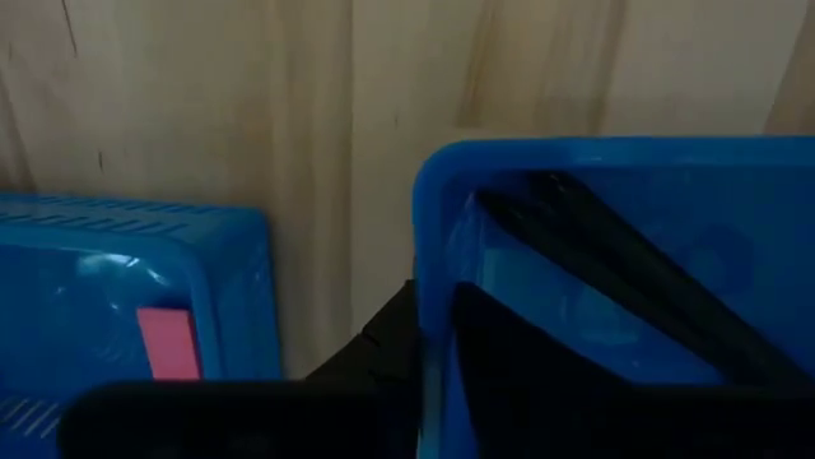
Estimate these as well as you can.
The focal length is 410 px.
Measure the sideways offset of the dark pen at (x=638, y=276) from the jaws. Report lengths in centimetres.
Right: 5.6 centimetres.

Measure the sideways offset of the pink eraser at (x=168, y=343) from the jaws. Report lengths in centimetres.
Left: 9.7 centimetres.

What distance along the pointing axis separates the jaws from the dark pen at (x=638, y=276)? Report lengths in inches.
0.4 inches.

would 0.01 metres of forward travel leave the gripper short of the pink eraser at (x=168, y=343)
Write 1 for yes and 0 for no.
1

